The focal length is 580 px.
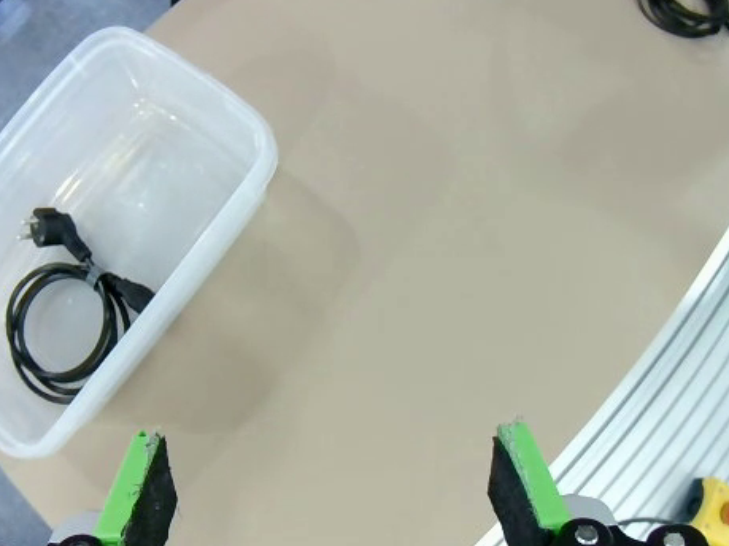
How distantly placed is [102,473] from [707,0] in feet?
2.891

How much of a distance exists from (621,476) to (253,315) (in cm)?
49.4

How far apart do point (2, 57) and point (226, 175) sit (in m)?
1.586

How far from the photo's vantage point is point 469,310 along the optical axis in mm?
518

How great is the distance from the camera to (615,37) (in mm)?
575

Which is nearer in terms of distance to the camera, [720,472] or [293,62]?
[293,62]

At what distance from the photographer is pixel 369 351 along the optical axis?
0.508m

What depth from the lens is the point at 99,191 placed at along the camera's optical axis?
512 millimetres

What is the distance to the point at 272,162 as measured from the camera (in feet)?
1.411

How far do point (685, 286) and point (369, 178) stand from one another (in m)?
0.341

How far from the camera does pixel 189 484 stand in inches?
18.98

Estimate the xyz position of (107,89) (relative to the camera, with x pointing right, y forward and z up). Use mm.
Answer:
(-235, 476, 172)

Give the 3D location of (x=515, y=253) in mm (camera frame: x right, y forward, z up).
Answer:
(142, 528, 19)

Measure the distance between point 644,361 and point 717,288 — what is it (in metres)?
0.158

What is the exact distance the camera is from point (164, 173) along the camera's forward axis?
0.518m

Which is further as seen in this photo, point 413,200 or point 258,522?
point 413,200

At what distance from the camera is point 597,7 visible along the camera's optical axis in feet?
1.905

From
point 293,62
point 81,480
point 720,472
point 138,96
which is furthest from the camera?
point 720,472

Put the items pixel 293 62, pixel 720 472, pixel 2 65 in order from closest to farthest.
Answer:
pixel 293 62, pixel 720 472, pixel 2 65

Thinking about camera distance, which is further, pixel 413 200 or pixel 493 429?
pixel 413 200

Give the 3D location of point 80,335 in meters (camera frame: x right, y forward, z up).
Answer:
(-0.264, 0.488, -0.057)

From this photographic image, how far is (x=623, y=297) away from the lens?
52.5 centimetres

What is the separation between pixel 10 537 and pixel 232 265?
1.378 metres
